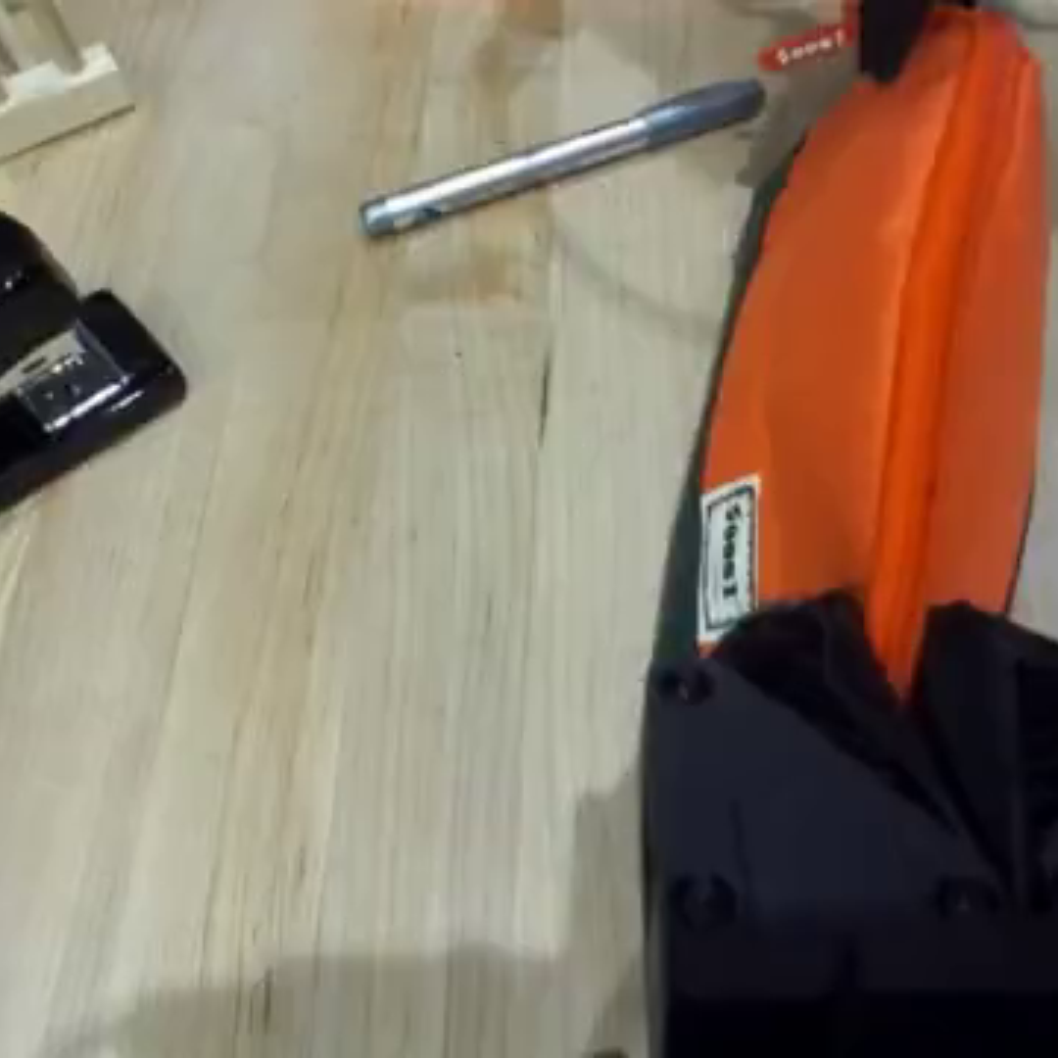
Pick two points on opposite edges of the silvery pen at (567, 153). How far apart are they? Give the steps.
True size ≈ 14.3 cm
Edges: (358, 221), (764, 91)
Apparent size = √((764 − 358)² + (221 − 91)²) = 426 px
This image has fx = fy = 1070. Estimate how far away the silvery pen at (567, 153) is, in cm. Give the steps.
Distance from the camera = focal length × true size ÷ apparent size = 1070 × 14.3 ÷ 426 = 35.9 cm
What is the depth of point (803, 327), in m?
0.238
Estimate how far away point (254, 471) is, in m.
0.302
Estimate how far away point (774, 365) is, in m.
0.244
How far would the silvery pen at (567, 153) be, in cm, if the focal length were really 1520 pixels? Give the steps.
Distance from the camera = focal length × true size ÷ apparent size = 1520 × 14.3 ÷ 426 = 51.0 cm
